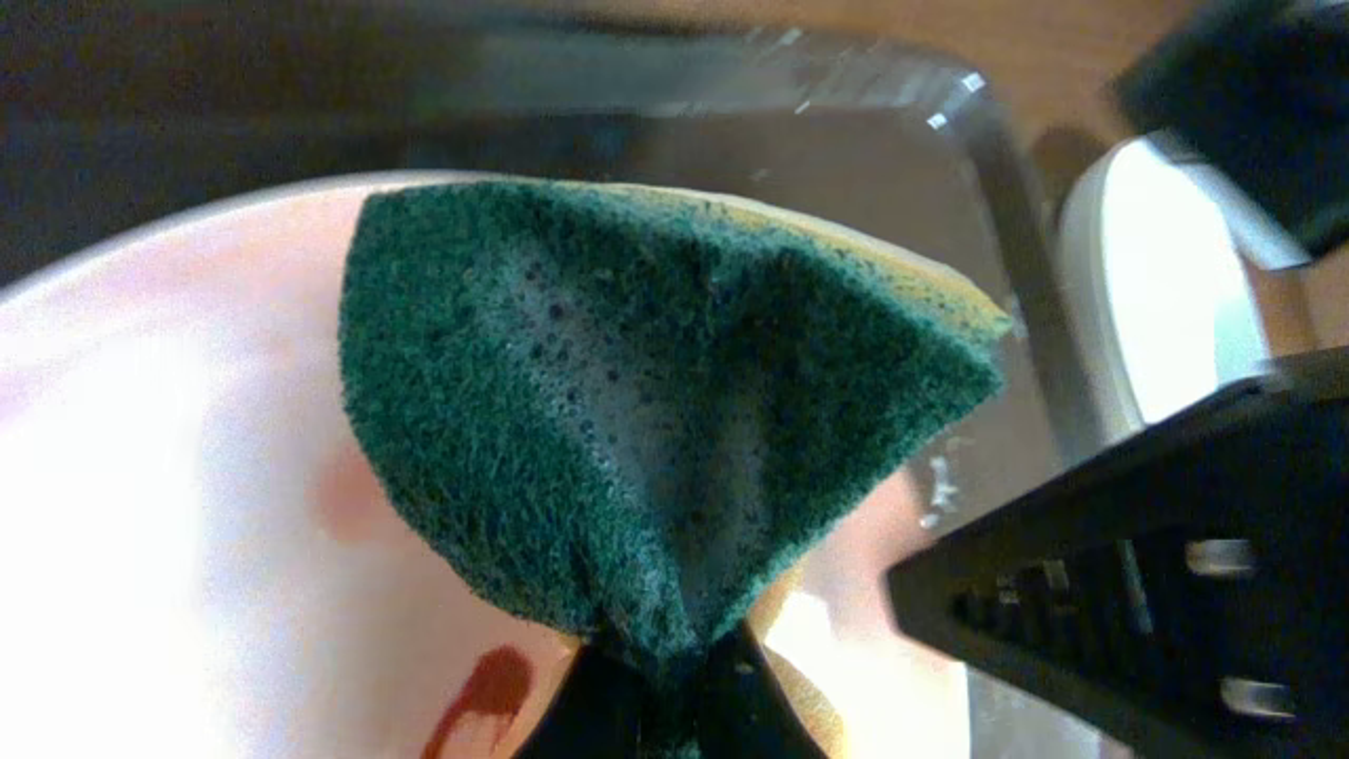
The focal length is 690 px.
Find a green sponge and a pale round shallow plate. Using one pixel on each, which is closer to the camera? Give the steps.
Green sponge: pixel (654, 365), depth ~ 8.1 cm
Pale round shallow plate: pixel (241, 623), depth ~ 10.3 cm
Comparison: 8.1 < 10.3
Closer: green sponge
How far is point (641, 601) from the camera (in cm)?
7.6
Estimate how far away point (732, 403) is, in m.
0.081
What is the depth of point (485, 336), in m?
0.078
